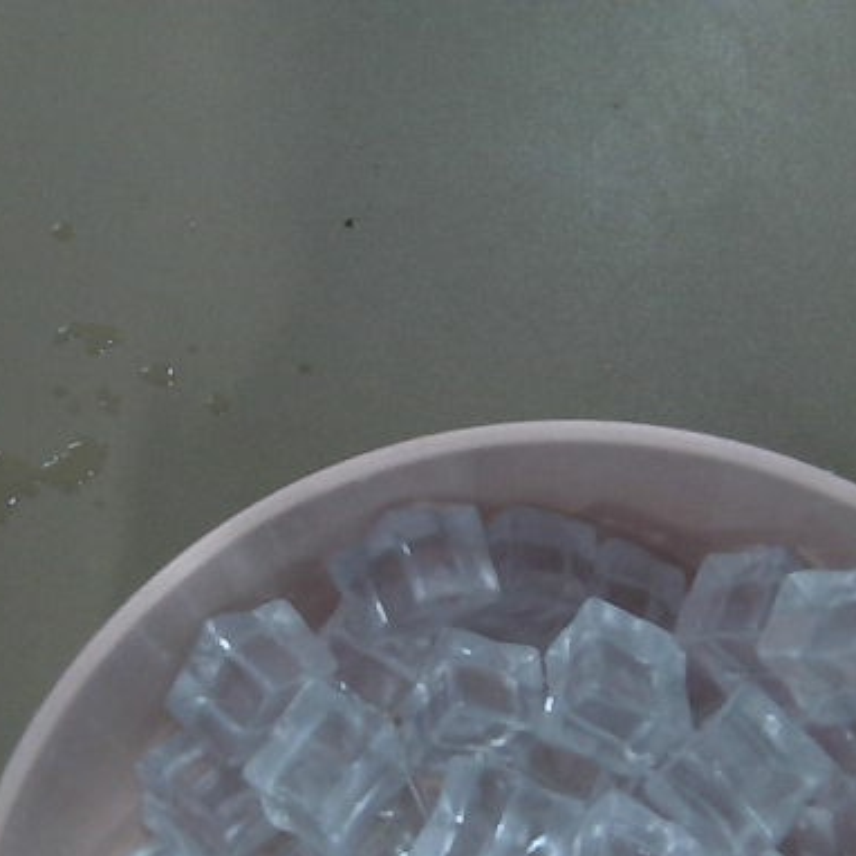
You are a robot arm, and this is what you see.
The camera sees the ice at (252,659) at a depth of 20cm.
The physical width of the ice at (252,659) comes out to 3cm.
